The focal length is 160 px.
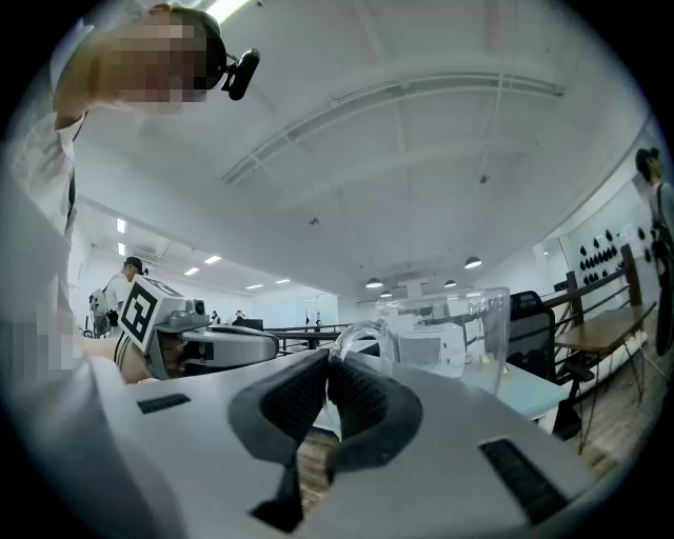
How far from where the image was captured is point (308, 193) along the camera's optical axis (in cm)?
289.0

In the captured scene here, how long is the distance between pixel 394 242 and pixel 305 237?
2589 millimetres

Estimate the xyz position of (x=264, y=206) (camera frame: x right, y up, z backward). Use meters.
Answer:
(-1.418, 1.245, -2.869)

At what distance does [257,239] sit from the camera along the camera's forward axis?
2894mm

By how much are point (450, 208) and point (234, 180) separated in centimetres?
464.0

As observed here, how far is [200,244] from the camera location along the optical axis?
80.72 inches

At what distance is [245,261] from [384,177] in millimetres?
3076

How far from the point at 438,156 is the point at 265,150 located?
9.292ft

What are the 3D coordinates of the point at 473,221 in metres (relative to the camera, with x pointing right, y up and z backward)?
(3.885, 1.366, -3.580)

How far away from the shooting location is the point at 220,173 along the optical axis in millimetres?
1957

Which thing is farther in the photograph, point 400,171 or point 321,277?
point 321,277

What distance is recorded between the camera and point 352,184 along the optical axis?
281.9 centimetres

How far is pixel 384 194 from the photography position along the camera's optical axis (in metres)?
3.03

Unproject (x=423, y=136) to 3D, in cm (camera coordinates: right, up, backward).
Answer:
(137.9, 210.7, -187.5)

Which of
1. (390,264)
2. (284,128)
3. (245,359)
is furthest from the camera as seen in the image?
(390,264)

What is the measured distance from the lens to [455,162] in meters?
2.21

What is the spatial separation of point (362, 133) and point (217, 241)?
288.4 centimetres

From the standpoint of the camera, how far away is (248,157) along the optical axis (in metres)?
1.83

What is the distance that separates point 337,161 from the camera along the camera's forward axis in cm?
238.4

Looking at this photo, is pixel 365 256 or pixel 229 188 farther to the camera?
pixel 365 256

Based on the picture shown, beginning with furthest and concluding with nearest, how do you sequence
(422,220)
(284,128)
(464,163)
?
1. (422,220)
2. (464,163)
3. (284,128)

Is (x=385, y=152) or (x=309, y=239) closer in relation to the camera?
(x=385, y=152)

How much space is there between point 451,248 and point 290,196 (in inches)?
210.39
